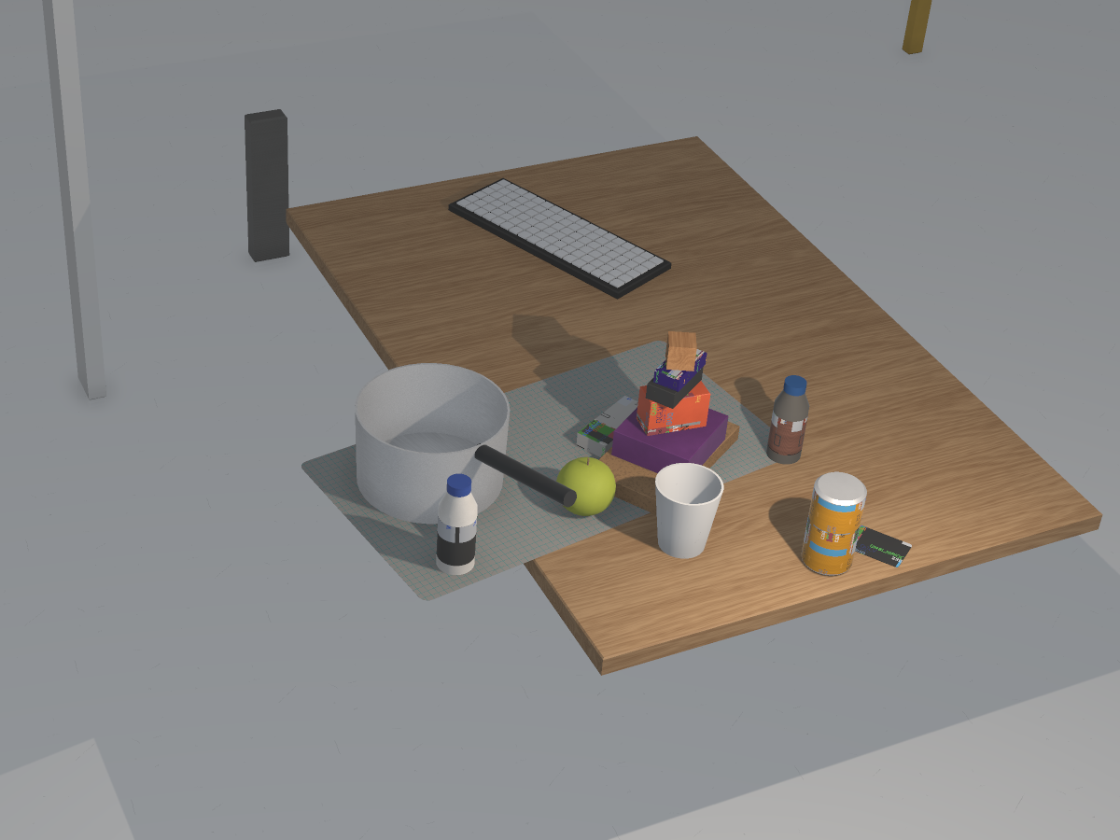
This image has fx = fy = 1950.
**Camera-to-pot at column 436, row 425 range? Tell me briefly.**
2.64 metres, roughly.

**Looking at this photo, is pixel column 227, row 777 or the bottle at column 789, row 422 farther from where the picture was taken? Tell me briefly.**
Pixel column 227, row 777 is the more distant one.

**So how far away from us is pixel column 791, row 383 in this picture? Tell me briefly.**
It's 2.60 metres away.

**Find the distance between the cup at column 686, row 508 and the pot at column 436, row 425. Tell me briefly.**
My estimate is 0.41 metres.

**What's the depth to the can at column 833, row 523? Tell me briefly.**
2.42 metres.

**Depth of pixel column 796, row 448 from the viewer? Tell me briefly.**
Close to 2.64 metres.

